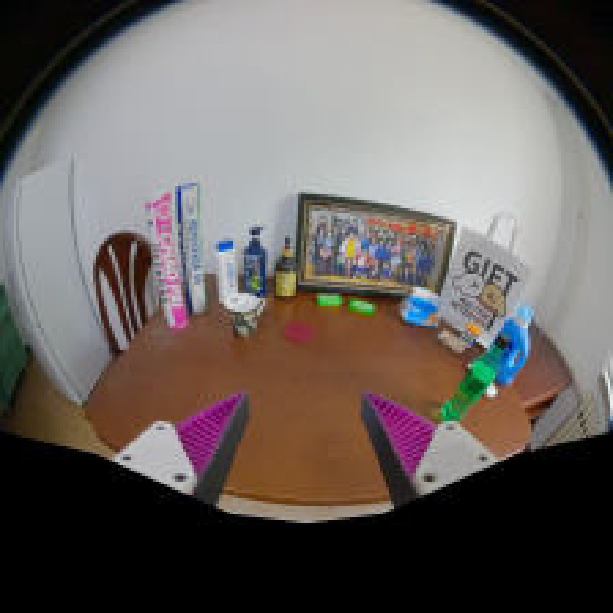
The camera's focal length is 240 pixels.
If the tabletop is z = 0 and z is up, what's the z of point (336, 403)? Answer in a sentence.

Relative to the tabletop, the height of point (336, 403) is 0.0 cm.

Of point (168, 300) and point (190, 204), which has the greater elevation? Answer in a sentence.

The one that's higher is point (190, 204).

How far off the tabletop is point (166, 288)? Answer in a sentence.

Measured up from the tabletop, point (166, 288) is at 14.4 cm.

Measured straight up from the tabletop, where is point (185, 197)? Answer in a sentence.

Point (185, 197) is 36.9 cm above the tabletop.

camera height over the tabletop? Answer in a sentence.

The camera is 43.7 cm above the tabletop.

